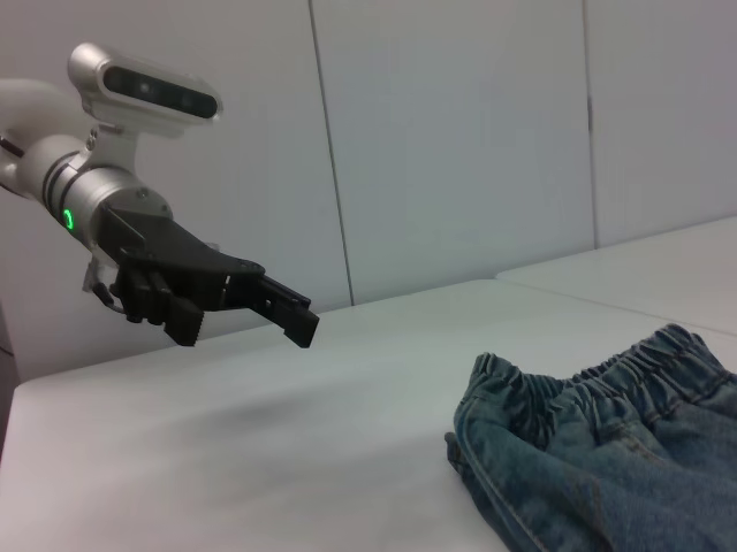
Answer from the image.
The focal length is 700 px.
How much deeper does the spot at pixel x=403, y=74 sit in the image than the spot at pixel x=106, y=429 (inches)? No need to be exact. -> By about 10 in.
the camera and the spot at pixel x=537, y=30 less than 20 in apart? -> no
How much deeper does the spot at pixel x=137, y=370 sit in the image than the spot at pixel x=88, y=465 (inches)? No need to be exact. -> The gap is 9 in.
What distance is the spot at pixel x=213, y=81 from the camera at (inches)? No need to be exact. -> 31 in.
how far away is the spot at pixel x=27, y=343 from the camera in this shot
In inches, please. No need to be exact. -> I'd estimate 30 in.
